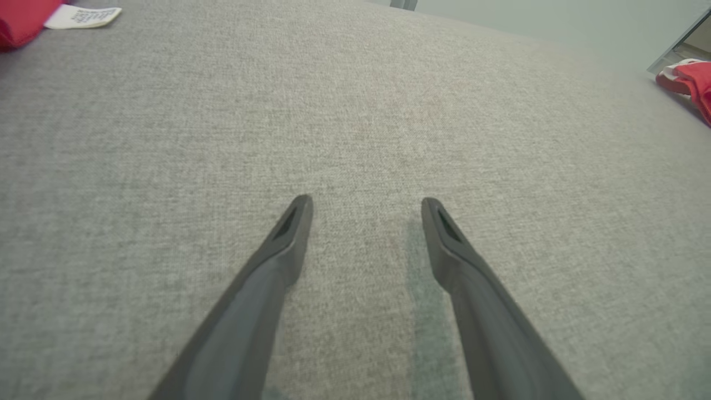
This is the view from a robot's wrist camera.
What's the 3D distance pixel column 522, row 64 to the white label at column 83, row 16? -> Around 314 millimetres
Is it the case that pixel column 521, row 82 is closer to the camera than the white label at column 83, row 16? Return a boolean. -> False
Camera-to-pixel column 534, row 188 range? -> Around 133 millimetres
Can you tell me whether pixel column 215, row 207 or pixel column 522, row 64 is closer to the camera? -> Pixel column 215, row 207
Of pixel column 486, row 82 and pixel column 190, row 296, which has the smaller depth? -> Pixel column 190, row 296
